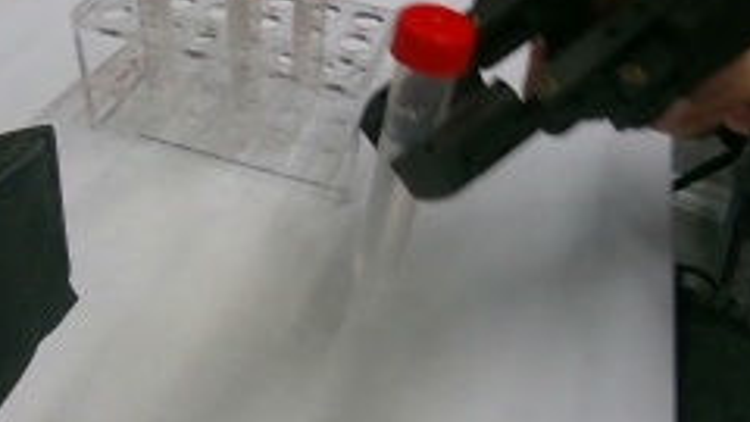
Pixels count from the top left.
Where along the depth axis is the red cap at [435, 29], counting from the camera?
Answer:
17.3 cm.
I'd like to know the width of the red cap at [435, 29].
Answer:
2.0 cm.
